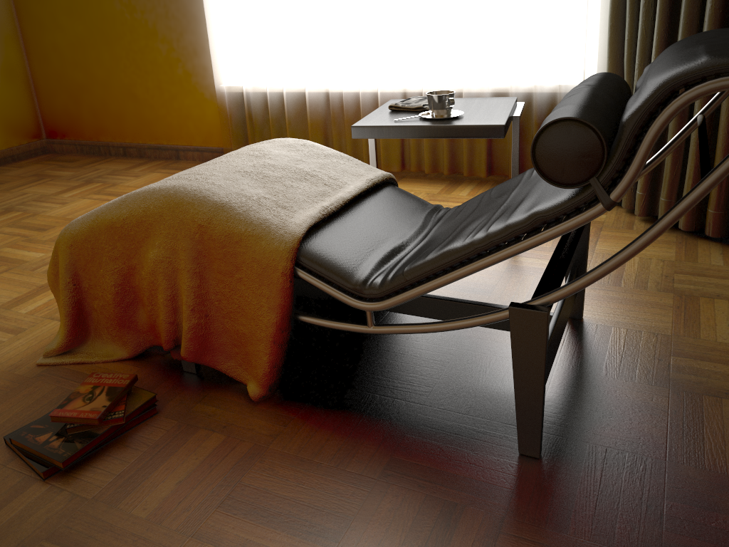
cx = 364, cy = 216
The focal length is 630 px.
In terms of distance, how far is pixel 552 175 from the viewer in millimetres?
1125

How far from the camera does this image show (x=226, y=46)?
138 inches

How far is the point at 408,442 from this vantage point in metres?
1.37

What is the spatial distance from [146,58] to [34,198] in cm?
109

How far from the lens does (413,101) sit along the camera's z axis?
233cm

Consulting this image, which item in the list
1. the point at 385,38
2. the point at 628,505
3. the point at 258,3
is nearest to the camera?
the point at 628,505

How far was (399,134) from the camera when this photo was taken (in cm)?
203

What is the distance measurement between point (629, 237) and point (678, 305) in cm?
54

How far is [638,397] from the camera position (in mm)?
1458

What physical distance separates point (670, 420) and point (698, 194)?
0.62 m

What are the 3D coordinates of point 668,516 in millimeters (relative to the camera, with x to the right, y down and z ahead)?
(548, 540, 1132)

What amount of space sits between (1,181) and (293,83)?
76.5 inches

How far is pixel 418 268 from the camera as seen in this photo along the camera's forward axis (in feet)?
4.31

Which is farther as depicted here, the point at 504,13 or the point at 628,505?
the point at 504,13

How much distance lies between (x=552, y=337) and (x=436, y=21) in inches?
77.0

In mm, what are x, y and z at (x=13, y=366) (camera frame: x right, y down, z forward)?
(-994, 423, 1780)

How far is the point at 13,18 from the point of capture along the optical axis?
428 cm

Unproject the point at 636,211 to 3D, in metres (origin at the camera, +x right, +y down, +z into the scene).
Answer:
(1.08, -0.02, 2.50)

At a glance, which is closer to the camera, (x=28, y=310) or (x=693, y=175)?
(x=28, y=310)

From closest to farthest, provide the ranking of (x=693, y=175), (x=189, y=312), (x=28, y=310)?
(x=189, y=312)
(x=28, y=310)
(x=693, y=175)

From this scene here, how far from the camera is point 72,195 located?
343 centimetres

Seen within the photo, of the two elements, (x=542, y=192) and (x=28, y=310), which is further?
(x=28, y=310)

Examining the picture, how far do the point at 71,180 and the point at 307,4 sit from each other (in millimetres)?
1780
